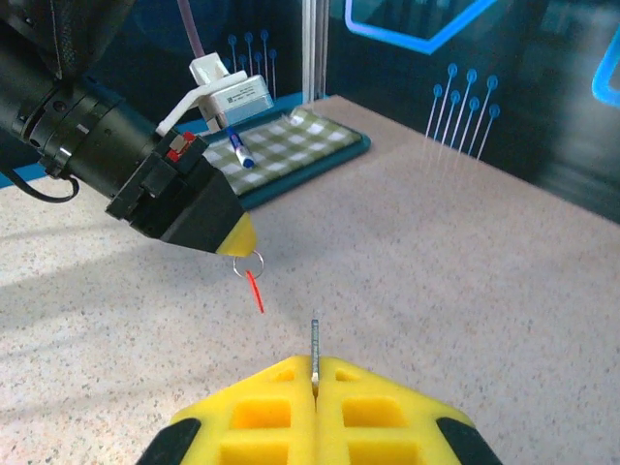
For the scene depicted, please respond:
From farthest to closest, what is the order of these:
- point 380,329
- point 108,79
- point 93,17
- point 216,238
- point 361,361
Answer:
point 108,79, point 380,329, point 361,361, point 216,238, point 93,17

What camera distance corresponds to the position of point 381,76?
2.437 ft

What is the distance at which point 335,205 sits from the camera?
0.535 m

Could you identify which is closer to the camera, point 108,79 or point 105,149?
point 105,149

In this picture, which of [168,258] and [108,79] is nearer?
[168,258]

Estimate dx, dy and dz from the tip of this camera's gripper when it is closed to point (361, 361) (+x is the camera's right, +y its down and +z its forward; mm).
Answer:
(45, 81, 256)

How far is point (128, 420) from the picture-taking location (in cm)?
30.3

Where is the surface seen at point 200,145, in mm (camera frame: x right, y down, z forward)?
(-65, -53, 222)

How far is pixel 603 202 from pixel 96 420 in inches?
25.38

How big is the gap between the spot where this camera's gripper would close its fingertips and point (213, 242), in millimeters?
178

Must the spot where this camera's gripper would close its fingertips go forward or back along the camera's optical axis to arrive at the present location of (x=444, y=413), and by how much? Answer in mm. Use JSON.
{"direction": "back", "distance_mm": 28}

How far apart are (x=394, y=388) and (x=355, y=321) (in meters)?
0.316

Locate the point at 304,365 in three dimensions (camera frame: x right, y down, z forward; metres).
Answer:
(-0.002, 0.029, 0.085)

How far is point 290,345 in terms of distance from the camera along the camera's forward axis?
0.361m

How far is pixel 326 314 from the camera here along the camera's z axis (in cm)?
38.9

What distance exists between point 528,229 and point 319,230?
27.9 centimetres

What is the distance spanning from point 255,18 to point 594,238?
689mm

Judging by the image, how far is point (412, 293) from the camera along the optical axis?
1.355ft

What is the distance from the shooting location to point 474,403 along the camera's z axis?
12.57 inches

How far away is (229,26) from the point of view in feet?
2.343

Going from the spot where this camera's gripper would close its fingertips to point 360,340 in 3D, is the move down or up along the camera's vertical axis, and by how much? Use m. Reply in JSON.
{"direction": "down", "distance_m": 0.066}

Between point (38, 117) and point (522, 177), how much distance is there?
0.620 metres

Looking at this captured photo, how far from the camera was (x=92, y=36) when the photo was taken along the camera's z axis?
190mm

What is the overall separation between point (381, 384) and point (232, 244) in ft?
0.664

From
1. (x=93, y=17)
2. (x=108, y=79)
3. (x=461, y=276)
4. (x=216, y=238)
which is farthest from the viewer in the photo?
(x=108, y=79)

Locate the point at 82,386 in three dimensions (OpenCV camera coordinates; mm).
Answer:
(-198, 129, 325)
